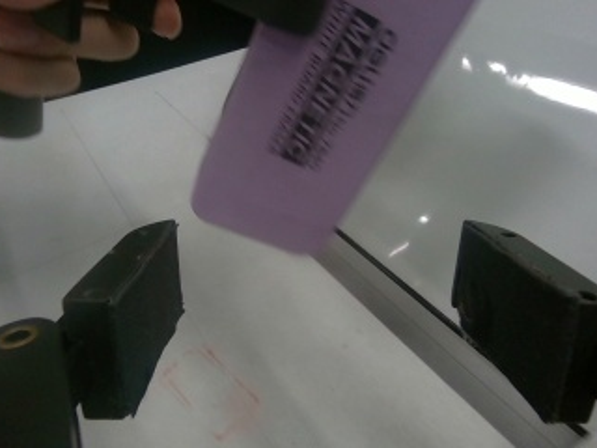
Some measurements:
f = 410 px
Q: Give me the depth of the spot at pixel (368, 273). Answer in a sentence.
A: Looking through the camera, the spot at pixel (368, 273) is about 23.4 centimeters away.
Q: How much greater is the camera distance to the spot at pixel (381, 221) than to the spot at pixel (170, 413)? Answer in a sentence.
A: Along the optical axis, the spot at pixel (381, 221) is offset behind the spot at pixel (170, 413) by 9.4 centimeters.
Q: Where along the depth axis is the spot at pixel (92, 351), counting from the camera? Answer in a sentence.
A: The camera is separated from the spot at pixel (92, 351) by 6.6 centimeters.
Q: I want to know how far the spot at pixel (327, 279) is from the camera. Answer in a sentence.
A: In this image, the depth of the spot at pixel (327, 279) is roughly 23.2 centimeters.
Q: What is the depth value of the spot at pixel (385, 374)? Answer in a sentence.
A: Seen from the camera, the spot at pixel (385, 374) lies at a depth of 18.9 centimeters.
